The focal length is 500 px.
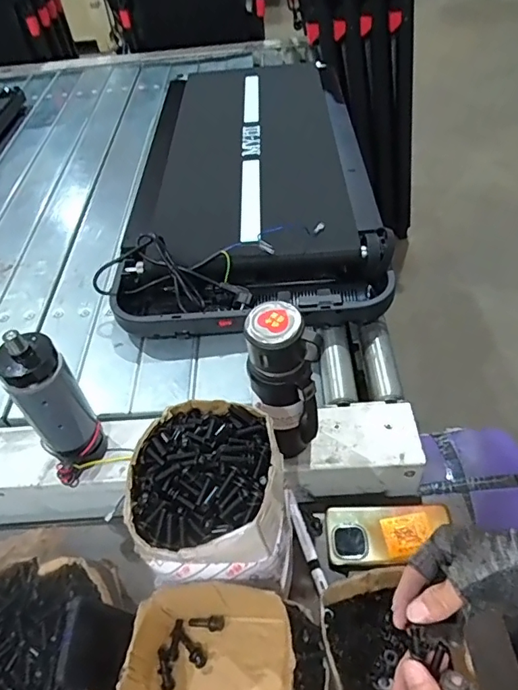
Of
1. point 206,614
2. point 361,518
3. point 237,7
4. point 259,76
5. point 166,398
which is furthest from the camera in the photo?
point 237,7

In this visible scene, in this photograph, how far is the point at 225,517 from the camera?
449mm

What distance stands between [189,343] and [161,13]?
1.347 metres

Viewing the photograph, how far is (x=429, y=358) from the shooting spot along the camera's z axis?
168.7 cm

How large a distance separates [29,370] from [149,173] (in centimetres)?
64.9

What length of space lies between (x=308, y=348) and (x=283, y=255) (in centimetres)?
34.9

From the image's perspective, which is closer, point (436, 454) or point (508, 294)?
point (436, 454)

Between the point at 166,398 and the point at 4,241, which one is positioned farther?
the point at 4,241

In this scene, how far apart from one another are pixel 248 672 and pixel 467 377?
1.340 m

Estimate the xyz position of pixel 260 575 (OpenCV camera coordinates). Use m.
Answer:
(0.001, 0.239, 0.517)

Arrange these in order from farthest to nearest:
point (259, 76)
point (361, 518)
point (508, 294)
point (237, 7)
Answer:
point (508, 294) → point (237, 7) → point (259, 76) → point (361, 518)

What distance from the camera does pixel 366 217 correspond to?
91.2cm

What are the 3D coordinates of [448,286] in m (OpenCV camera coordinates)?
(0.710, -0.219, 1.877)

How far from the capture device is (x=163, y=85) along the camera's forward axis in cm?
146.7

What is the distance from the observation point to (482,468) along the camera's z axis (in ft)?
3.498

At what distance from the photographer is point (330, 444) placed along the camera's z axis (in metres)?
0.693

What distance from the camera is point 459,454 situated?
3.573 ft

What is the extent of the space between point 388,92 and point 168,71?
68.8 centimetres

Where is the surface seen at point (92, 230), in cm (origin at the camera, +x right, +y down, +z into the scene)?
(-35.8, -24.6, 107.2)

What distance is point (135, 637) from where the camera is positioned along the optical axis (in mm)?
488

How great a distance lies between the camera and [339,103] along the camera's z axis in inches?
48.89

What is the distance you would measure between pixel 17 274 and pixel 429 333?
1315 millimetres
